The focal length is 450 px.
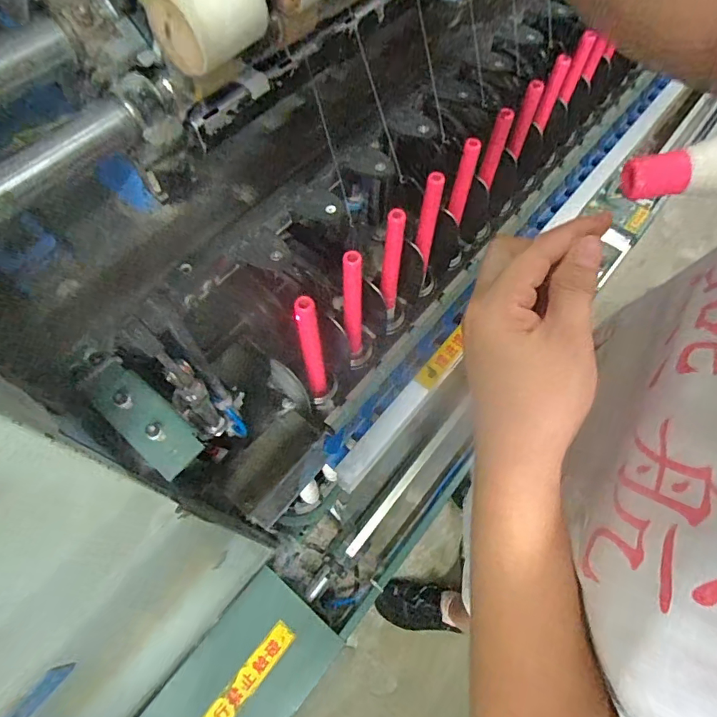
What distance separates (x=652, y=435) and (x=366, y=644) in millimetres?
1138

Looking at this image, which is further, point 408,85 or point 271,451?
point 271,451

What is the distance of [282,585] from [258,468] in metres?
0.540

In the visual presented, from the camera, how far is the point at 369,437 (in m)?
0.844

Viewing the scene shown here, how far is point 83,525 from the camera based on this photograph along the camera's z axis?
0.353 m

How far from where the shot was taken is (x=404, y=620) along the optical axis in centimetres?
110.8

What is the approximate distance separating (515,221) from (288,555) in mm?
919

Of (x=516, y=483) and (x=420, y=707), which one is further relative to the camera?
(x=420, y=707)

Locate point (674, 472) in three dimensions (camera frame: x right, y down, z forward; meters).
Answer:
(0.130, 0.047, 0.186)

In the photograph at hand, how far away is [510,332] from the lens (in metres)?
0.198

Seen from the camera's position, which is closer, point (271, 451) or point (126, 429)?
point (126, 429)

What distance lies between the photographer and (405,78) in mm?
480

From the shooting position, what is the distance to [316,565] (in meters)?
1.174

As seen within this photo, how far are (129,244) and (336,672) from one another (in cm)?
112.0

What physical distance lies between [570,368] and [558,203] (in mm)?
1131

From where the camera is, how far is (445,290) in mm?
652

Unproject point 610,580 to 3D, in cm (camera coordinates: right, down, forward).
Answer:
(11.0, 9.6, 19.7)

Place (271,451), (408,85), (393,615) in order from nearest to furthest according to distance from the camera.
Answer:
(408,85) → (271,451) → (393,615)

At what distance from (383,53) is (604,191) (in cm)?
98.0

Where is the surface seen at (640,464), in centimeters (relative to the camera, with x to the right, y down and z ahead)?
(12.7, 4.8, 20.4)

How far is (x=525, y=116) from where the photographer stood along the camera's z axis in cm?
58.3

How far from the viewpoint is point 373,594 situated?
1020mm

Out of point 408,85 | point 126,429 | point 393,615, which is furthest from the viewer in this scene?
point 393,615
